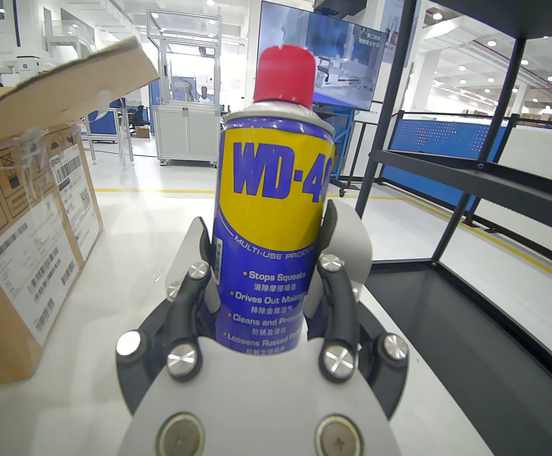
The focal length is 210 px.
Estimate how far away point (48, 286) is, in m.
0.177
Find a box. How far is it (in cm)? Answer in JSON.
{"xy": [50, 219], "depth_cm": 18.8}
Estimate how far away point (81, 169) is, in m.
0.259
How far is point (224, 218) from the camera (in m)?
0.094
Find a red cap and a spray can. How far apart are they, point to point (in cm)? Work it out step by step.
Red cap: pixel (286, 70), depth ≈ 9.0 cm
Spray can: pixel (277, 147), depth ≈ 8.3 cm
Offset in the image plane ≈ 3.8 cm
Depth offset = 9.0 − 8.3 = 0.7 cm
Straight-line distance = √(offset in the image plane² + depth offset²) = √(3.8² + 0.7²) = 3.9 cm
